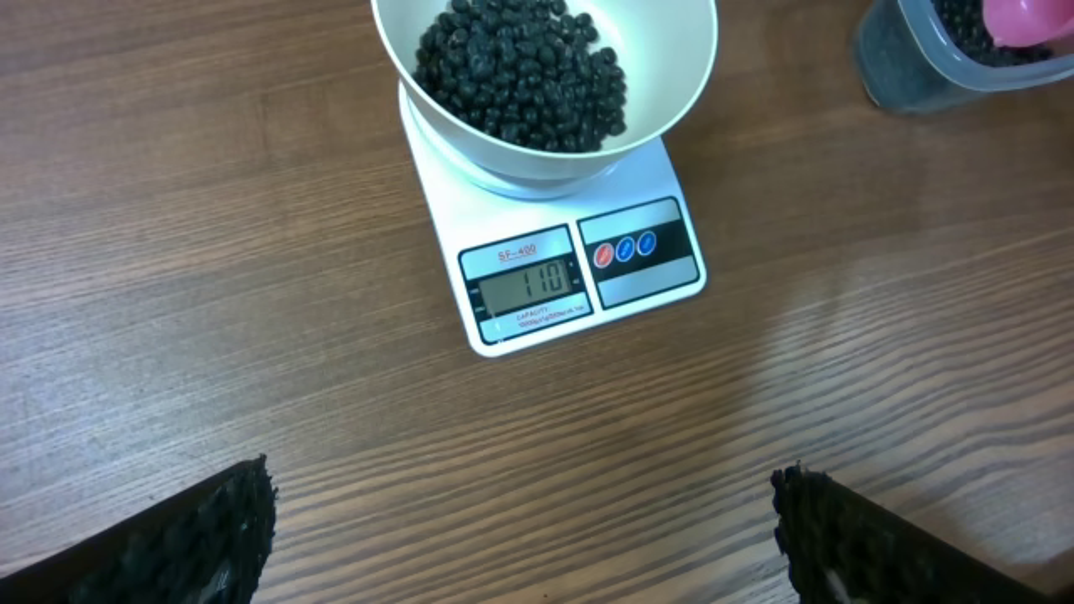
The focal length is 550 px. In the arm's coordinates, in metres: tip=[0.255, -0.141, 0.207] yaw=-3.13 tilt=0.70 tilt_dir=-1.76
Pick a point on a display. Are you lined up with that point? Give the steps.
Display: at (534, 284)
Where the gripper would land if it went straight down: (472, 449)
Offset right in the picture: about 0.031 m
Offset up in the picture: about 0.092 m
Picture right, in the arm's axes = (cos(yaw), sin(yaw)) = (cos(-3.13), sin(-3.13)) = (-1.000, -0.012)
Picture up, in the arm's axes = (-sin(yaw), cos(yaw)) = (0.012, -1.000)
Move = offset right * picture right + offset up * picture up = 0.031 * (-1.000, -0.012) + 0.092 * (0.012, -1.000) = (-0.030, -0.092) m
Goal = tip + move = (0.255, -0.141) + (-0.030, -0.092) = (0.225, -0.233) m
Distance to move = sqrt((-0.030)^2 + (-0.092)^2) = 0.097 m
Lined up (within 0.02 m)? 0.097 >= 0.02, so no
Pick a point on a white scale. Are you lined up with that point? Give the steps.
White scale: at (568, 262)
Where the gripper would land if it went straight down: (472, 449)
Offset right in the picture: about 0.051 m
Offset up in the picture: about 0.106 m
Picture right, in the arm's axes = (cos(yaw), sin(yaw)) = (cos(-3.13), sin(-3.13)) = (-1.000, -0.012)
Picture up, in the arm's axes = (-sin(yaw), cos(yaw)) = (0.012, -1.000)
Move = offset right * picture right + offset up * picture up = 0.051 * (-1.000, -0.012) + 0.106 * (0.012, -1.000) = (-0.050, -0.107) m
Goal = tip + move = (0.255, -0.141) + (-0.050, -0.107) = (0.205, -0.248) m
Distance to move = sqrt((-0.050)^2 + (-0.107)^2) = 0.118 m
Lined up (within 0.02 m)? 0.118 >= 0.02, so no
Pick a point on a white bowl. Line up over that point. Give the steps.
White bowl: at (662, 34)
Where the gripper would land if it went straight down: (472, 449)
Offset right in the picture: about 0.094 m
Offset up in the picture: about 0.226 m
Picture right, in the arm's axes = (cos(yaw), sin(yaw)) = (cos(-3.13), sin(-3.13)) = (-1.000, -0.012)
Picture up, in the arm's axes = (-sin(yaw), cos(yaw)) = (0.012, -1.000)
Move = offset right * picture right + offset up * picture up = 0.094 * (-1.000, -0.012) + 0.226 * (0.012, -1.000) = (-0.091, -0.227) m
Goal = tip + move = (0.255, -0.141) + (-0.091, -0.227) = (0.164, -0.368) m
Distance to move = sqrt((-0.091)^2 + (-0.227)^2) = 0.245 m
Lined up before moving (within 0.02 m)? 0.245 >= 0.02, so no
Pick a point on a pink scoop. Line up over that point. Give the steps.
Pink scoop: at (1016, 26)
Where the gripper would land if it went straight down: (472, 449)
Offset right in the picture: about 0.330 m
Offset up in the picture: about 0.263 m
Picture right, in the arm's axes = (cos(yaw), sin(yaw)) = (cos(-3.13), sin(-3.13)) = (-1.000, -0.012)
Picture up, in the arm's axes = (-sin(yaw), cos(yaw)) = (0.012, -1.000)
Move = offset right * picture right + offset up * picture up = 0.330 * (-1.000, -0.012) + 0.263 * (0.012, -1.000) = (-0.327, -0.267) m
Goal = tip + move = (0.255, -0.141) + (-0.327, -0.267) = (-0.072, -0.408) m
Distance to move = sqrt((-0.327)^2 + (-0.267)^2) = 0.422 m
Lined up before moving (within 0.02 m)? 0.422 >= 0.02, so no
